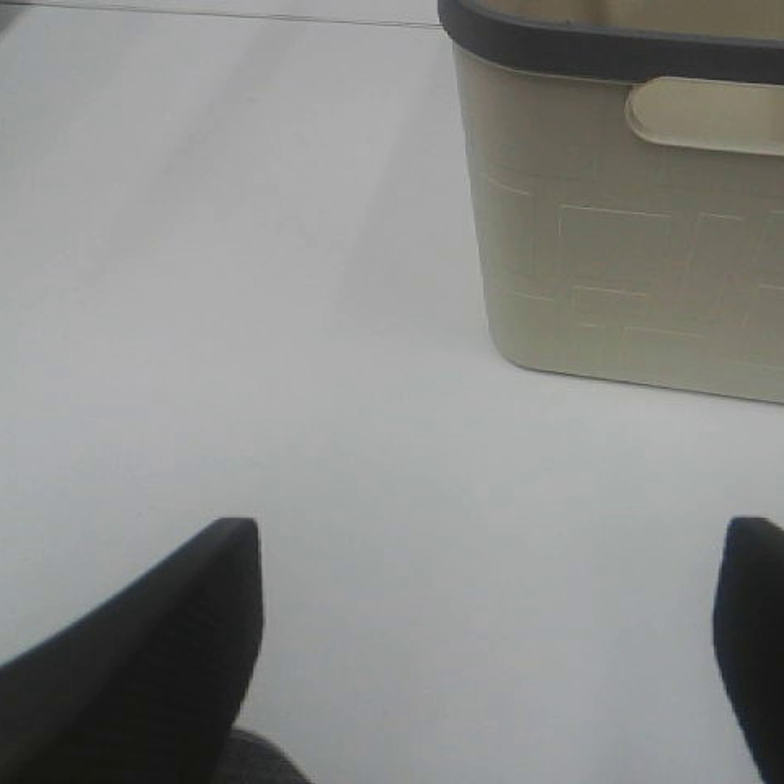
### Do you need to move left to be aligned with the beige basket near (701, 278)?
No.

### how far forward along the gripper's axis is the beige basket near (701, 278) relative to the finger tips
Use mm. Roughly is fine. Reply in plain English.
About 250 mm.

